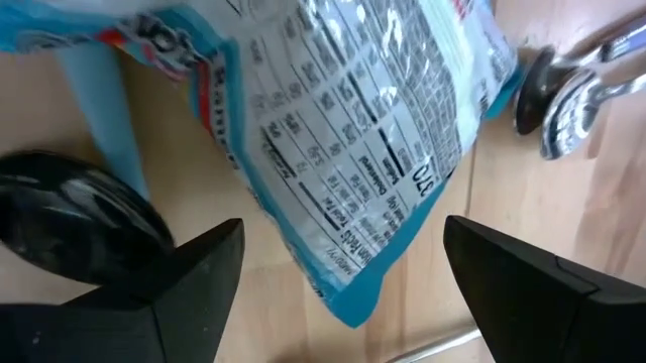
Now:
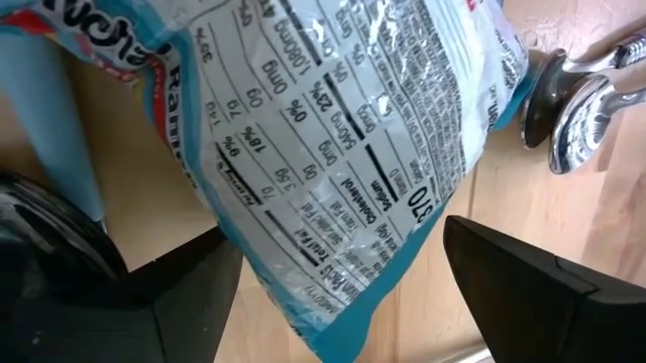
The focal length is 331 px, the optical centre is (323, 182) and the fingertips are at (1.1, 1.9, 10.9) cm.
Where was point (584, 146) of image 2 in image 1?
[574, 134]
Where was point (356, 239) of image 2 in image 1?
[370, 208]
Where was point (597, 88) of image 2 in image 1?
[583, 81]
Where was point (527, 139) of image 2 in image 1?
[519, 127]
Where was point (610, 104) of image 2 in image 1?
[597, 95]
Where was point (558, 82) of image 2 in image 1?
[547, 76]
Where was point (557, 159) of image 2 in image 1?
[548, 146]
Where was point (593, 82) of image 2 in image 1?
[579, 75]
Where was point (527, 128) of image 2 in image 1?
[518, 118]
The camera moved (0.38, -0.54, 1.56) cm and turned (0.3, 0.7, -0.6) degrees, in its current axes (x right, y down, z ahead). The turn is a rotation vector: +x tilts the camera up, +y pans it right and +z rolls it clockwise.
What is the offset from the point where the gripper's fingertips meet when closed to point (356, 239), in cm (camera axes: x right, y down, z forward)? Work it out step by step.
Same point in image 1: (370, 208)
Lens distortion: small
Corrected for the turn = (370, 208) rotated by (-0.3, -0.7, 0.6) degrees = (366, 210)
Shift in y = 210 - 239 = -29 px
Pixels from centre = 210 - 182 = 28 px
Depth = (focal length * move down - pixels from centre * move ahead) / shift = (331 * (-0.54) - 28 * 1.56) / (-29) = (-178.74 - 43.68) / (-29) = -222.42 / (-29) = 7.7 cm
Right of the camera = (x - centre x) * depth / focal length = (356 - 323) * 7.7 / 331 = 0.8 cm
Down from the camera = (y - centre y) * depth / focal length = (239 - 182) * 7.7 / 331 = 1.3 cm
From the fingertips = (right, down, depth) - fingertips = (0.8, 1.3, 7.7) - (1.1, 1.9, 10.9) = (-0.3, -0.6, -3.2) cm
Would closing now pinch that exact spot? maybe
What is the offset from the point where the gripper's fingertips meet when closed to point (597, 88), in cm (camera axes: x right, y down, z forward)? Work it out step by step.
Same point in image 1: (583, 81)
Lens distortion: small
Corrected for the turn = (583, 81) rotated by (-0.3, -0.7, 0.6) degrees = (577, 87)
Shift in x = 577 - 597 = -20 px
Pixels from centre = 577 - 323 = 254 px
Depth = (focal length * move right - pixels from centre * move ahead) / shift = (331 * 0.38 - 254 * 1.56) / (-20) = (125.78 - 396.24) / (-20) = -270.46 / (-20) = 13.5 cm
Right of the camera = (x - centre x) * depth / focal length = (597 - 323) * 13.5 / 331 = 11.2 cm
Down from the camera = (y - centre y) * depth / focal length = (88 - 182) * 13.5 / 331 = -3.8 cm
From the fingertips = (right, down, depth) - fingertips = (11.2, -3.8, 13.5) - (1.1, 1.9, 10.9) = (10.1, -5.7, 2.6) cm
Would closing now pinch that exact spot? no
